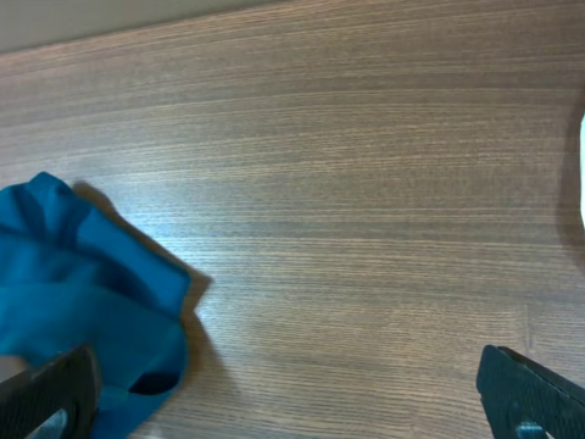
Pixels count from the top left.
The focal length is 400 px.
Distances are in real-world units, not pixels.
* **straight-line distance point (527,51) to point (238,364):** 34.3 cm.
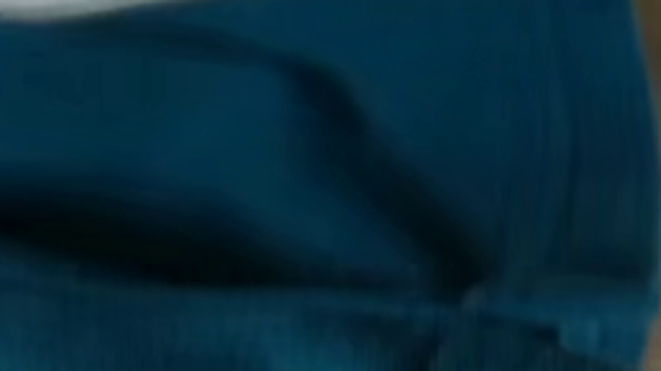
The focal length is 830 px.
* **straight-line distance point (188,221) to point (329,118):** 5.2 cm.
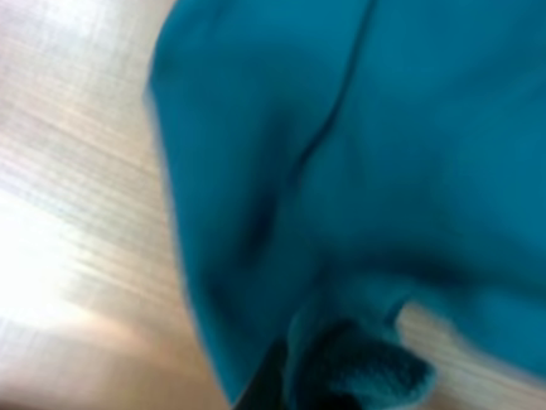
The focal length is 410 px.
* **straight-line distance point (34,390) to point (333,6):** 33.1 cm.
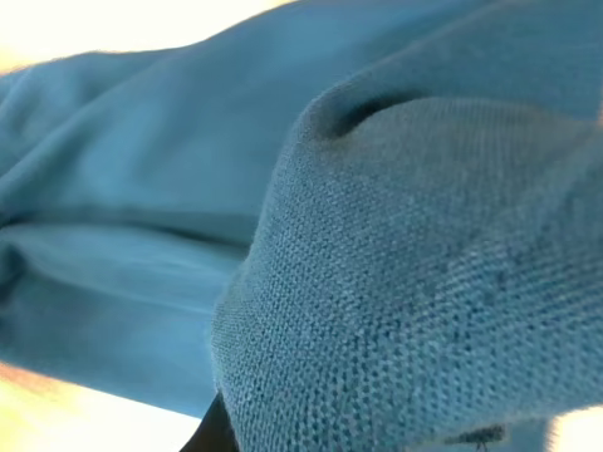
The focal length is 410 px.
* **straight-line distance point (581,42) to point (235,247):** 16.3 cm.
